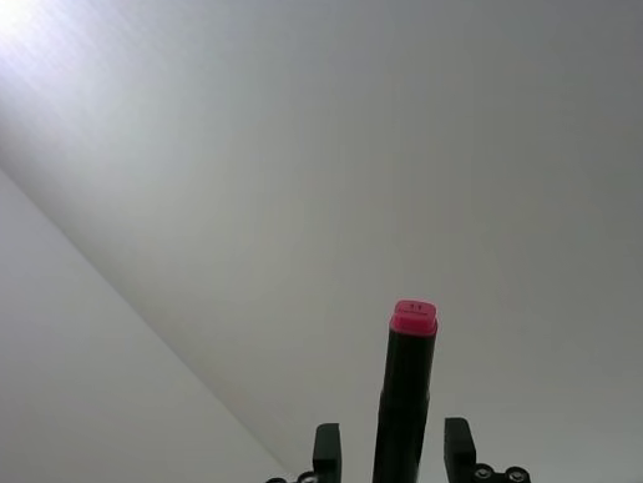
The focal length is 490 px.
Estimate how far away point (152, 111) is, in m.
0.54
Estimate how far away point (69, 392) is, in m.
0.79
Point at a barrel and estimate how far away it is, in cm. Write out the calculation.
Pixel: (403, 419)
Endpoints: (378, 418), (425, 425)
Apparent span = sqrt((425 - 378)^2 + (425 - 418)^2) = 48 px
Real span ≈ 1.6 cm
Distance = focal length * real span / apparent span = 490 * 1.6 / 48 = 16.3 cm
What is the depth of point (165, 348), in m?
0.89
